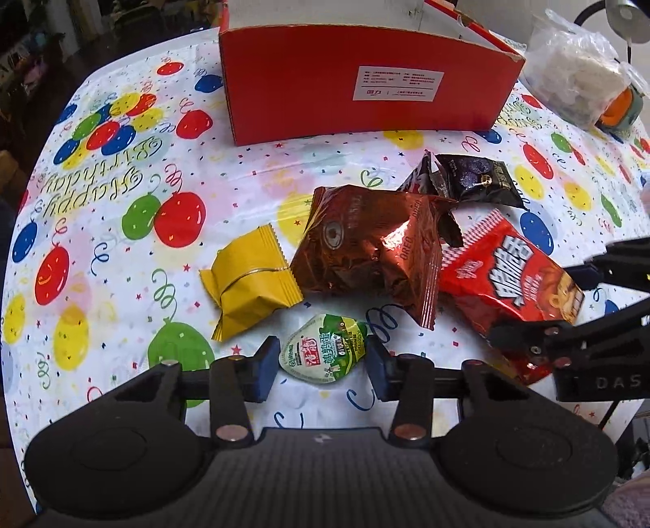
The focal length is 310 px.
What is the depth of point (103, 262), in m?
0.184
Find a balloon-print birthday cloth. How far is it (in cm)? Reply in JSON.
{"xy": [141, 184], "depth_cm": 21.9}
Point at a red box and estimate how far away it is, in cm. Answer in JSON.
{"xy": [294, 79], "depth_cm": 19.4}
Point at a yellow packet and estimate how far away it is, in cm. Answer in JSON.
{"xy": [249, 281], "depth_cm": 15.5}
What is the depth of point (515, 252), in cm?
17.4
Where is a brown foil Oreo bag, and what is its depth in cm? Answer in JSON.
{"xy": [364, 239], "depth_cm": 13.9}
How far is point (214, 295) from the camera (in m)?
0.170
